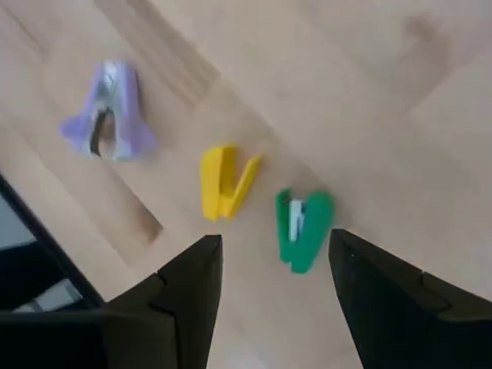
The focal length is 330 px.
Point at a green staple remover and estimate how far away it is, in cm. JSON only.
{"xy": [303, 231], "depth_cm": 15.5}
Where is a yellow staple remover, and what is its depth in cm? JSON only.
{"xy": [224, 183], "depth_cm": 17.0}
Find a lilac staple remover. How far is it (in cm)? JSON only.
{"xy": [127, 103], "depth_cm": 17.9}
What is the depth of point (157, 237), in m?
0.215
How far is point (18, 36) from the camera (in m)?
0.219
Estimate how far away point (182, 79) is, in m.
0.179
